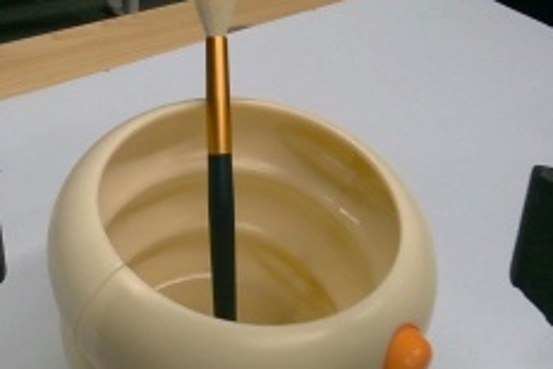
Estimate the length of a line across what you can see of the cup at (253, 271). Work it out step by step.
Real span ≈ 9.3 cm
Edges: (51, 271), (434, 271)
Span in the image = 434 - 51 = 383 px
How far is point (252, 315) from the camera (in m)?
0.205
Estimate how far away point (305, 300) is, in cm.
19.5
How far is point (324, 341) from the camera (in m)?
0.105
